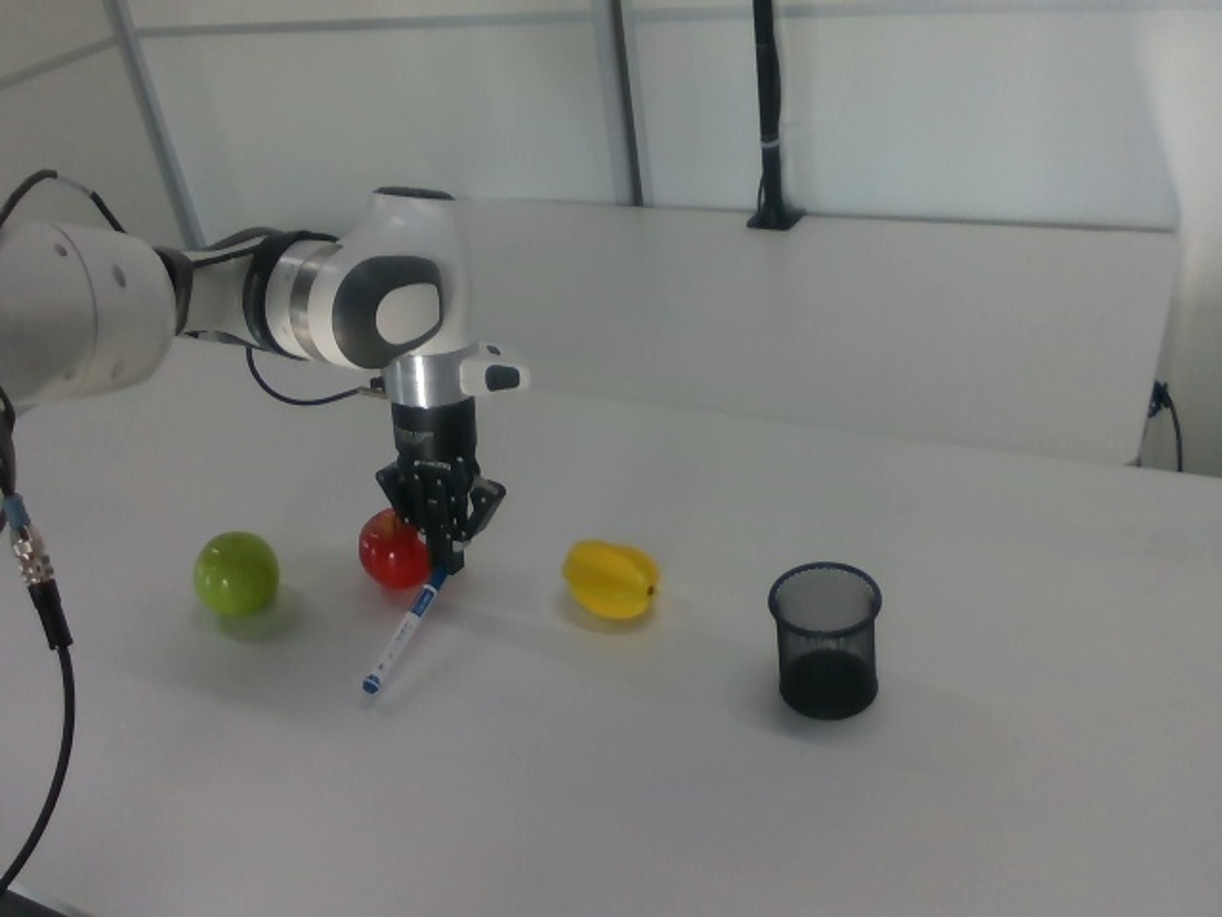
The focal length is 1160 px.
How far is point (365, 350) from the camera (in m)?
0.90
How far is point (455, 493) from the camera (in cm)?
106.1
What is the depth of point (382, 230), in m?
0.92
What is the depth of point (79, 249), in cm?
69.6
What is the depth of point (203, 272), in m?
0.90
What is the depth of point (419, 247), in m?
0.94
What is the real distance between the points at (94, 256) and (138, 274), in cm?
2.8
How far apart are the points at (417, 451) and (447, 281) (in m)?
0.16
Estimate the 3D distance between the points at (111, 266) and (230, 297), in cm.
22.9
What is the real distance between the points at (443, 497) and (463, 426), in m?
0.07
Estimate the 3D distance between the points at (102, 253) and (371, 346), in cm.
24.1
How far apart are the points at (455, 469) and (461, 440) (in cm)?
3.0
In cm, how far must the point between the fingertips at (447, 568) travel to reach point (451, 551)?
3.0
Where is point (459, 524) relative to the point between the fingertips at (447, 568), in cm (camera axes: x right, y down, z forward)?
1.5, -4.4, -2.8
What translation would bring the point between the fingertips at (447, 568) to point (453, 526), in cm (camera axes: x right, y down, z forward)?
1.1, -4.3, -4.0
